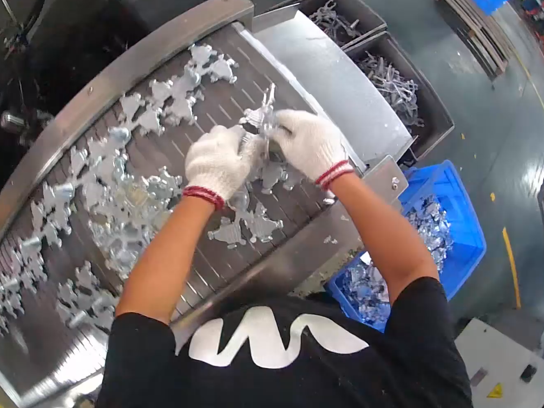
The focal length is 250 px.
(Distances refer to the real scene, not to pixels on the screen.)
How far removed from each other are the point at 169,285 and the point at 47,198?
445 mm

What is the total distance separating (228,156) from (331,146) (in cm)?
16.8

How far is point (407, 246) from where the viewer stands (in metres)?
0.31

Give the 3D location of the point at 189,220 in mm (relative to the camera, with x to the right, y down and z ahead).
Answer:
(-123, 25, 361)

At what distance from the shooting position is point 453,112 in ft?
6.24

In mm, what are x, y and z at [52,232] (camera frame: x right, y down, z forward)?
(-527, 63, 434)

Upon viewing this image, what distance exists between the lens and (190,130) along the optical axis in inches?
19.69

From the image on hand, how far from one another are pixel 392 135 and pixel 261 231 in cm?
64.9

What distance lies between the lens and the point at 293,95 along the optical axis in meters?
0.53

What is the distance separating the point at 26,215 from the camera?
1.394ft

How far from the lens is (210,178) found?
381 millimetres

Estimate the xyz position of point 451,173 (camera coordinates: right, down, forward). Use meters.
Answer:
(0.543, -0.097, 0.610)

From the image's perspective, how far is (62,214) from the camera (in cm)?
44.8

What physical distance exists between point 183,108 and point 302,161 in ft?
0.94

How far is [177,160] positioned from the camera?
49.8 centimetres

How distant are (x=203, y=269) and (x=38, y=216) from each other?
46.1cm

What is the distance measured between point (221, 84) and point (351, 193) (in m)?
0.36

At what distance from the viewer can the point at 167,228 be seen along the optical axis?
34.4 cm
